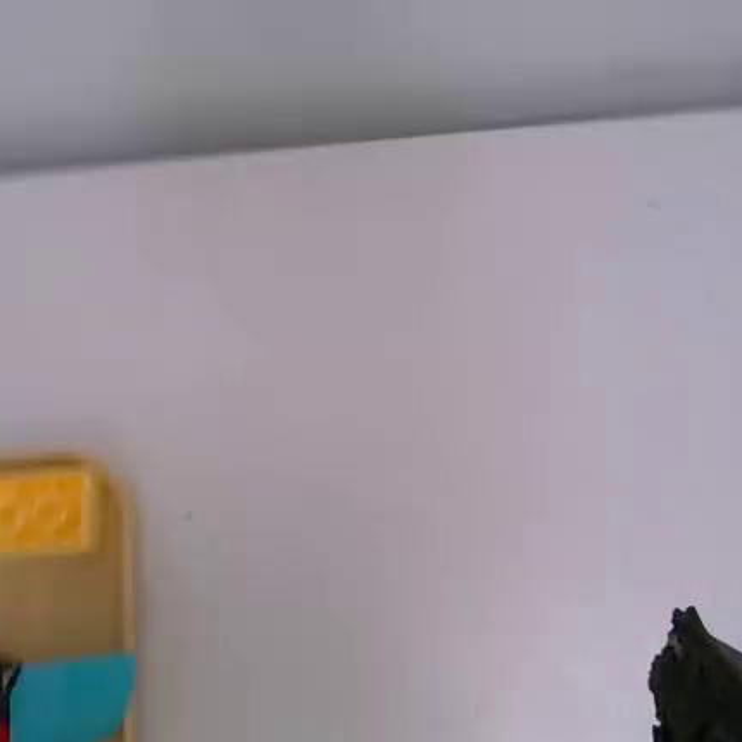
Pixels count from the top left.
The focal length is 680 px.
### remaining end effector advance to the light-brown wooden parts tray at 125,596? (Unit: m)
0.144 meters

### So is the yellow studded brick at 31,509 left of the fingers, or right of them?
left

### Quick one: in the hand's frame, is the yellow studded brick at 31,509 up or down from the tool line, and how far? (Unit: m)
0.077 meters down

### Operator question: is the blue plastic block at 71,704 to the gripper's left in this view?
yes

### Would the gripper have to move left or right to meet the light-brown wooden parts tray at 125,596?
left

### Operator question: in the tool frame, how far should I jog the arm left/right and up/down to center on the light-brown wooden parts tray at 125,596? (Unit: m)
0.078 meters left / 0.112 meters down

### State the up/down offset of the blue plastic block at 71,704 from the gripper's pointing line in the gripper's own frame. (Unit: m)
0.119 meters down

